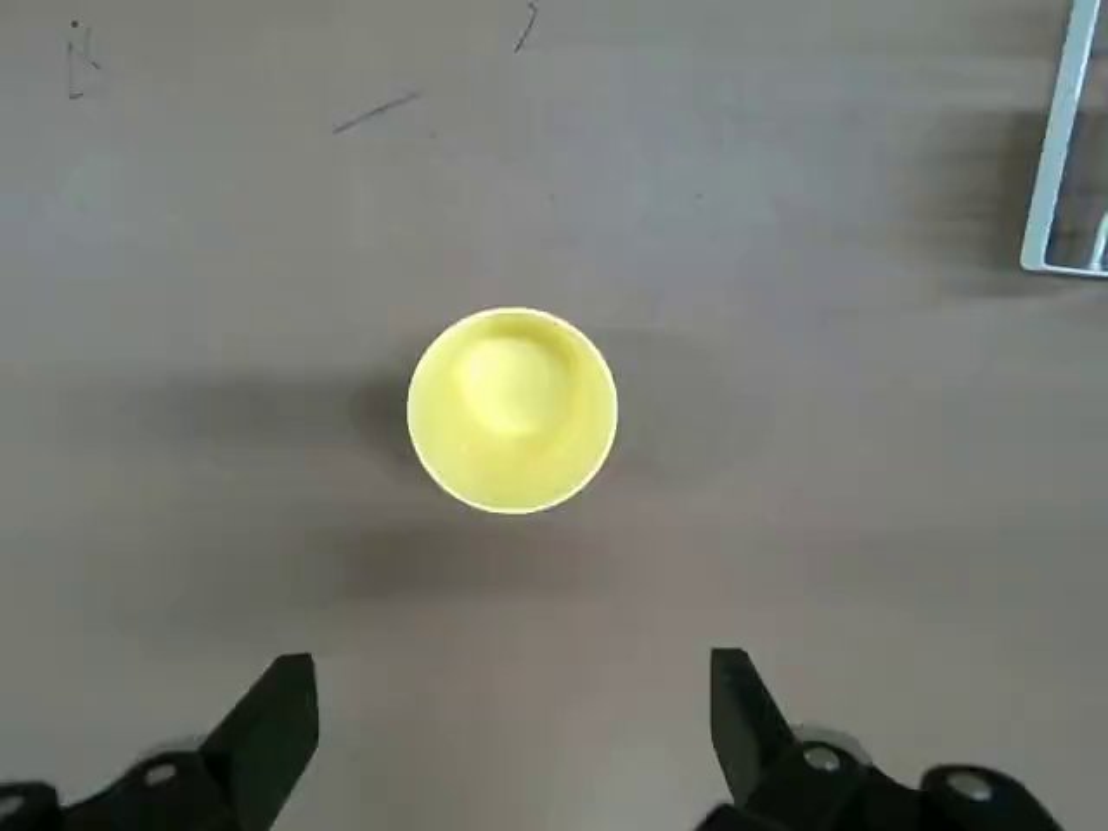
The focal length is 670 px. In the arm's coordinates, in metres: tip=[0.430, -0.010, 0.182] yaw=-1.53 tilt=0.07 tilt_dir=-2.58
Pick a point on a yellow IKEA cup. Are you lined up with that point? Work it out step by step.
Yellow IKEA cup: pixel (515, 414)
Spot straight below the gripper: (525, 520)
Gap right in the image ~ -0.005 m
Gap up in the image ~ 0.027 m
Image right, in the arm's axes = (cos(yaw), sin(yaw)) = (cos(-1.53), sin(-1.53)) = (0.041, -0.999)
Image up, in the arm's axes = (-sin(yaw), cos(yaw)) = (0.999, 0.041)
Move = gap right * image right + gap up * image up = -0.005 * (0.041, -0.999) + 0.027 * (0.999, 0.041) = (0.027, 0.006) m
Target = tip + move = (0.430, -0.010) + (0.027, 0.006) = (0.457, -0.004) m
Distance to move = sqrt(0.027**2 + 0.006**2) = 0.028 m
Lined up (within 0.02 m)? 0.028 >= 0.02, so no
